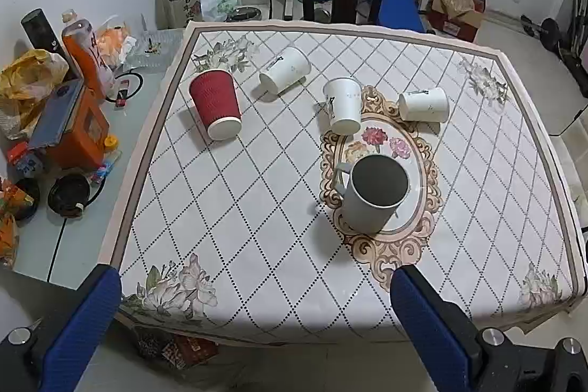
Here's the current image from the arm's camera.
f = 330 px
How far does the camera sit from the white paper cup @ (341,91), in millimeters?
567 millimeters
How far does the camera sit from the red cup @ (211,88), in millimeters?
576 millimeters
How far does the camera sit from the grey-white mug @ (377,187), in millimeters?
440 millimeters
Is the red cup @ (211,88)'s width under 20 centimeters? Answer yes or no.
yes
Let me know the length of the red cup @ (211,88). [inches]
5.2 inches
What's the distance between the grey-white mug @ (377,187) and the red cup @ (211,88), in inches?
13.1 inches
